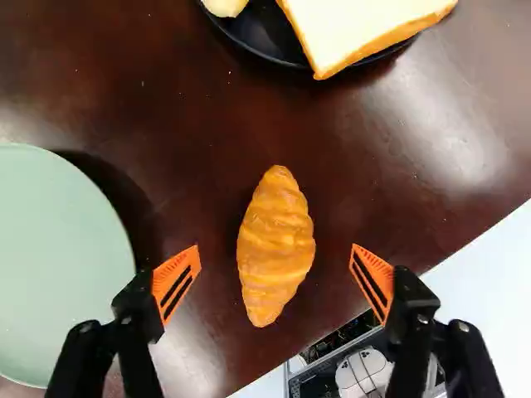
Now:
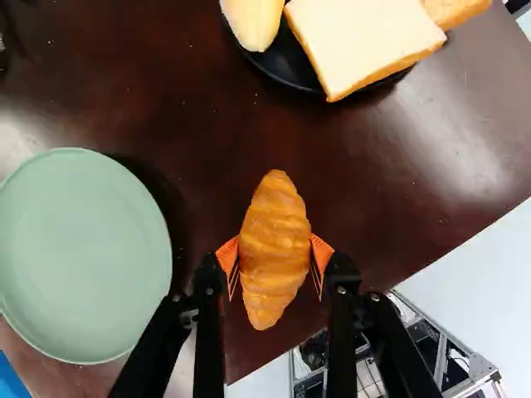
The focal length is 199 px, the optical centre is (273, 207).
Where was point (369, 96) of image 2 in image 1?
[363, 76]
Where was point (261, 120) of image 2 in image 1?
[238, 104]
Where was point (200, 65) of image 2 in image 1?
[161, 38]
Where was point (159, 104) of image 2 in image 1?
[114, 86]
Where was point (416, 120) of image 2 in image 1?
[418, 103]
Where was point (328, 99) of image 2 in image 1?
[315, 77]
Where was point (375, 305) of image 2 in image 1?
on the gripper
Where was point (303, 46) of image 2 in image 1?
[285, 10]
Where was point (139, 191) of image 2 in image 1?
[92, 193]
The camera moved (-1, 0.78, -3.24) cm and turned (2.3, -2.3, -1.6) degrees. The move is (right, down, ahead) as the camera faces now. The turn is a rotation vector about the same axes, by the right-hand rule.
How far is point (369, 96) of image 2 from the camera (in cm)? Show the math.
In image 1: (363, 76)
Lens distortion: small
Corrected for the turn = (363, 76) rotated by (-2.3, 2.3, 1.6) degrees = (374, 87)
Disparity in y = 87 - 96 = -9 px, too small to triangulate
Depth ≈ 22.0 cm
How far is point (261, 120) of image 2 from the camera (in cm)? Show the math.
In image 1: (238, 104)
Lens distortion: small
Corrected for the turn = (238, 104) rotated by (-2.3, 2.3, 1.6) degrees = (249, 114)
Disparity in x = 249 - 261 = -12 px
Pixels from centre = 249 - 273 = -24 px
Depth = (focal length × move right - pixels from centre × move ahead) / disparity = (199 × (-1) - (-24) × (-3.24)) / (-12) = (-199 - 77.76) / (-12) = -276.76 / (-12) = 23.1 cm
